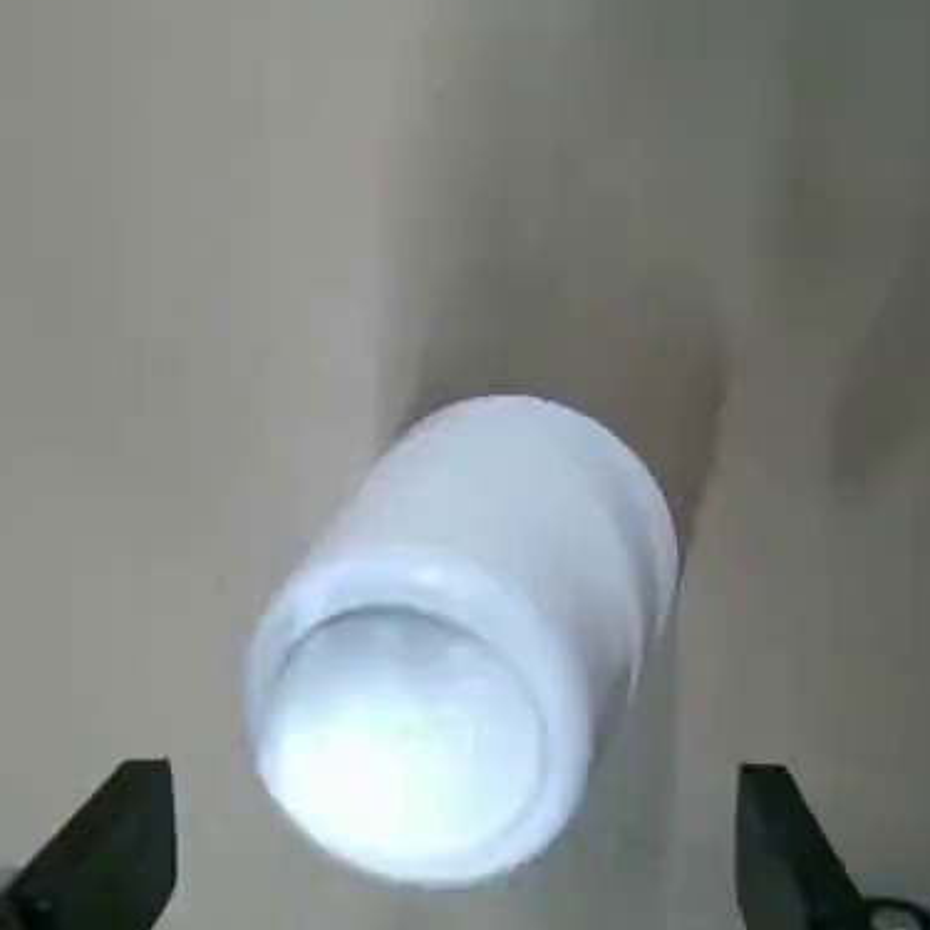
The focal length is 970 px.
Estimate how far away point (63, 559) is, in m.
0.246
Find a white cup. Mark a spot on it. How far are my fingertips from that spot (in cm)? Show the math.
Where the fingertips would meet: at (461, 782), depth ~ 15.6 cm
White cup: at (462, 633), depth ~ 13.5 cm
Forward = object depth - fingertip depth = 13.5 - 15.6 = -2.1 cm
Right of the fingertips ~ 0.1 cm
Down from the fingertips ~ -2.8 cm
Total distance = sqrt(forward**2 + right**2 + down**2) = sqrt((-2.1)**2 + 0.1**2 + (-2.8)**2) = 3.5 cm
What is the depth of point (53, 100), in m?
0.219
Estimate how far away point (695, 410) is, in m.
0.207
